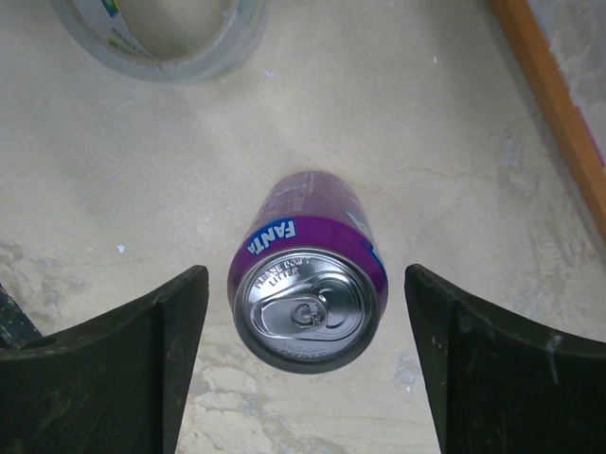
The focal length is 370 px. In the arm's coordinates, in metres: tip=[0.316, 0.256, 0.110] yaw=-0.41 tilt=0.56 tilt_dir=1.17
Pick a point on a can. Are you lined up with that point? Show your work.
Can: pixel (308, 276)
Spot straight below the gripper: (306, 271)
Offset right in the picture ≈ 0.001 m
Offset up in the picture ≈ 0.005 m
Picture right, in the arm's axes = (cos(yaw), sin(yaw)) = (cos(-0.41), sin(-0.41)) = (0.917, -0.399)
Picture up, in the arm's axes = (-sin(yaw), cos(yaw)) = (0.399, 0.917)
Move = offset right · picture right + offset up · picture up = 0.001 · (0.917, -0.399) + 0.005 · (0.399, 0.917) = (0.003, 0.004) m
Target = tip + move = (0.316, 0.256) + (0.003, 0.004) = (0.319, 0.260) m
Distance to move = √(0.003² + 0.004²) = 0.005 m
Lined up (within 0.02 m)? 0.005 < 0.02, so yes
